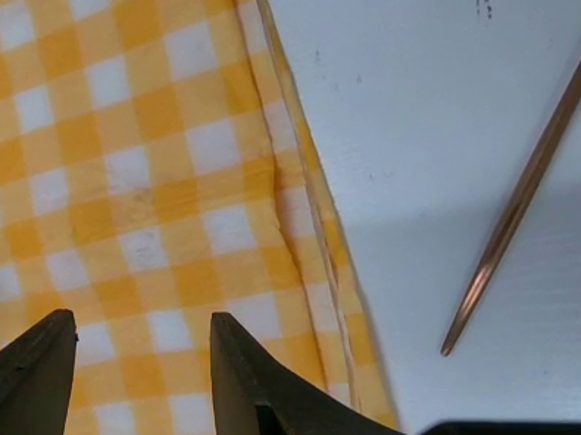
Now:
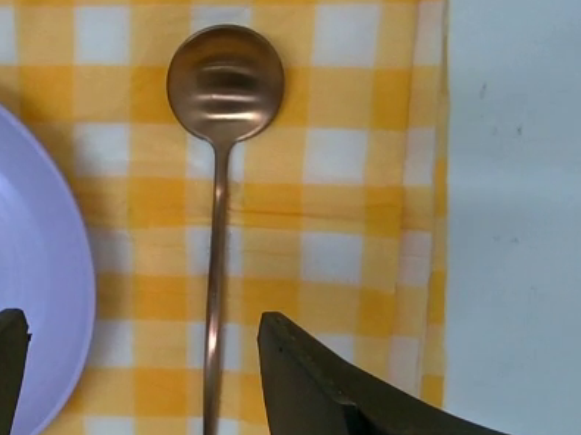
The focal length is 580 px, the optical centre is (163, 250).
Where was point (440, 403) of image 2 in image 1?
[371, 340]
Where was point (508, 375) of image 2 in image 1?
[429, 301]
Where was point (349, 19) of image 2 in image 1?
[188, 38]
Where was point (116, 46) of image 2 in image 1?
[41, 114]
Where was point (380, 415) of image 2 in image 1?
on the gripper
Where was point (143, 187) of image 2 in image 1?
[83, 212]
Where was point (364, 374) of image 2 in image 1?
on the gripper
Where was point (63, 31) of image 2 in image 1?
[7, 115]
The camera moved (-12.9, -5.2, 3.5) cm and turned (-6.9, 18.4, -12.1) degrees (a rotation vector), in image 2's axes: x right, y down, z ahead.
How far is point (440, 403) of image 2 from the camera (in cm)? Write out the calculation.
Same point in image 1: (371, 340)
Lens distortion: small
With the camera's turn undone = (371, 340) rotated by (6.9, -18.4, 12.1) degrees = (162, 286)
Shift in x = 162 - 440 = -278 px
Pixels from centre = 162 - 163 = -1 px
Depth = (focal length · move right - pixels from centre · move ahead) / shift = (580 · (-12.9) - (-1) · 3.5) / (-278) = (-7482 - (-3.5)) / (-278) = -7478.5 / (-278) = 26.9 cm
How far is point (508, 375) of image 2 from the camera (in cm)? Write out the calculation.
Same point in image 1: (429, 301)
Lens distortion: small
With the camera's turn undone = (429, 301) rotated by (6.9, -18.4, 12.1) degrees = (219, 261)
Shift in x = 219 - 508 = -289 px
Pixels from centre = 219 - 163 = 56 px
Depth = (focal length · move right - pixels from centre · move ahead) / shift = (580 · (-12.9) - 56 · 3.5) / (-289) = (-7482 - 196) / (-289) = -7678 / (-289) = 26.6 cm
